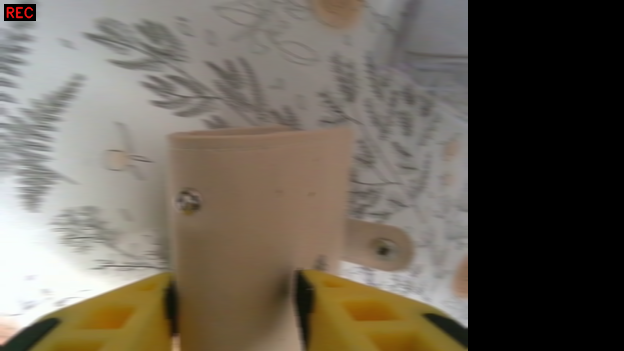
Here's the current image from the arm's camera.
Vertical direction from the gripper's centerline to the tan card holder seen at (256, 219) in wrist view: up
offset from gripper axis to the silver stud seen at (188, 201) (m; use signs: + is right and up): [-0.01, +0.03]
